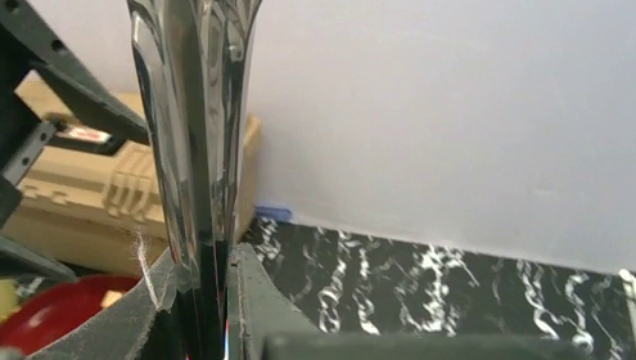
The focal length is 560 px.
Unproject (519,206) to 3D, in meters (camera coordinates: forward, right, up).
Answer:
(0.818, 0.275, -0.037)

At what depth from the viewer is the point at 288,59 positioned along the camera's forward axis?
77.8 cm

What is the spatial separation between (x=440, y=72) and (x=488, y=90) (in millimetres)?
64

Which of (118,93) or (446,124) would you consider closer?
(446,124)

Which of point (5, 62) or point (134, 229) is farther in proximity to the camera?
point (134, 229)

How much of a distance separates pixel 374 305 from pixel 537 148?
29.6 centimetres

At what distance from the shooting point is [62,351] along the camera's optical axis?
73 millimetres

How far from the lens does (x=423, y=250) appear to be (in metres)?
0.867

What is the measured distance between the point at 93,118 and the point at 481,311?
61.3 cm

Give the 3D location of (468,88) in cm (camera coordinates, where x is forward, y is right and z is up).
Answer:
(74.2, 18.7, 11.6)

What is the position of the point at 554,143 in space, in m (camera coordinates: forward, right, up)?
(0.756, 0.296, 0.046)

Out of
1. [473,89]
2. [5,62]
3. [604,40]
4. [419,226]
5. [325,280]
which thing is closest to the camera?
[5,62]

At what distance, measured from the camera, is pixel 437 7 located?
694 mm

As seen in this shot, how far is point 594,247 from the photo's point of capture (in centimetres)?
82.9

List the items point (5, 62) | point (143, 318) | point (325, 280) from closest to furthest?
1. point (143, 318)
2. point (5, 62)
3. point (325, 280)

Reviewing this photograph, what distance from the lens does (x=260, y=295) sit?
10.2 cm

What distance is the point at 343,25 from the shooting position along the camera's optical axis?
2.405ft

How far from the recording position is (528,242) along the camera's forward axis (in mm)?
848

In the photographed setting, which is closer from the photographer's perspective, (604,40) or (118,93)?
(604,40)

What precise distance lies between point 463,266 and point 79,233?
556 mm

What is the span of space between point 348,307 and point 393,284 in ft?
0.255

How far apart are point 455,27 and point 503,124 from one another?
144mm

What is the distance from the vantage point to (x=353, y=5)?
28.16 inches
